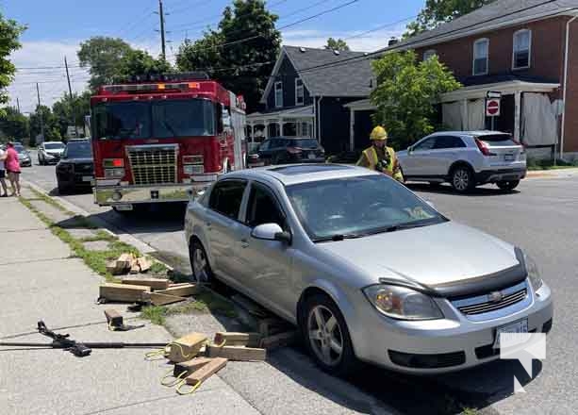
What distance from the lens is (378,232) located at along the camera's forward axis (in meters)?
4.54

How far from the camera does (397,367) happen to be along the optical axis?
3.57 m

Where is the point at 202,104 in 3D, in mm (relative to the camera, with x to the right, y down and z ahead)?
(-1738, -2068, 11023)

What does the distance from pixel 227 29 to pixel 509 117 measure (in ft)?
92.0

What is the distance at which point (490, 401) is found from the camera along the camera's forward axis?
3635 mm

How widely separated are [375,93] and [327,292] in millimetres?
23467

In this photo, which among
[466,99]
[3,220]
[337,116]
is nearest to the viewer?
[3,220]

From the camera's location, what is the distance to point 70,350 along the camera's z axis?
15.1 feet

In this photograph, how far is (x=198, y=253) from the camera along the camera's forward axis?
657 cm

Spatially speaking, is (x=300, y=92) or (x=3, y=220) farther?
(x=300, y=92)

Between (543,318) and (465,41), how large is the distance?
27.0 metres

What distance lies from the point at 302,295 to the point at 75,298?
312 centimetres

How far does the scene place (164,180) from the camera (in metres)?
11.1

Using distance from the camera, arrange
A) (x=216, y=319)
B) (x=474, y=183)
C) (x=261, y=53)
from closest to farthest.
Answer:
(x=216, y=319) → (x=474, y=183) → (x=261, y=53)

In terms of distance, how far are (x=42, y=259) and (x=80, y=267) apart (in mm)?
964

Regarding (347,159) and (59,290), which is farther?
(347,159)

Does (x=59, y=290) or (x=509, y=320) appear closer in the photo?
(x=509, y=320)

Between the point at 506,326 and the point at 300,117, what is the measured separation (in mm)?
33331

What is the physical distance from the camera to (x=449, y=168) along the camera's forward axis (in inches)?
612

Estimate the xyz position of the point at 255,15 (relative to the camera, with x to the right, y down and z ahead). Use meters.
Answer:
(-2.71, -15.74, 45.16)

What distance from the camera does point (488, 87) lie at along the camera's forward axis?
2375 centimetres

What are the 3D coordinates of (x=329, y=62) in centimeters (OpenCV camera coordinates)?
(285, -1019, 3875)

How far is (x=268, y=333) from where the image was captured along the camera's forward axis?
4.77 metres
